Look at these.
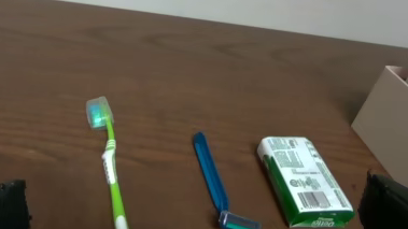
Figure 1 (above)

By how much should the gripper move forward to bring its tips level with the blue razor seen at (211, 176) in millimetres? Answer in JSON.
{"answer_mm": 171}
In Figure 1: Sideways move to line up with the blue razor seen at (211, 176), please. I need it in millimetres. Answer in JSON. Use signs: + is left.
{"left_mm": -22}
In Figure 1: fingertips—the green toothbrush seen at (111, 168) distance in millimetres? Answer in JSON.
{"answer_mm": 217}
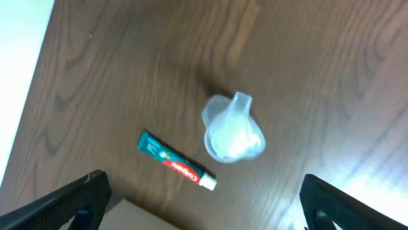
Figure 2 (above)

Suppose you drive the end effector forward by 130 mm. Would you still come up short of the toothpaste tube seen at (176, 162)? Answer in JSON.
{"answer": true}
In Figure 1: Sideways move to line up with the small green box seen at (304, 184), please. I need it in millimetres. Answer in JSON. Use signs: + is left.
{"left_mm": -101}
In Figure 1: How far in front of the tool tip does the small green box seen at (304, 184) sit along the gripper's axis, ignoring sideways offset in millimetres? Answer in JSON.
{"answer_mm": 157}
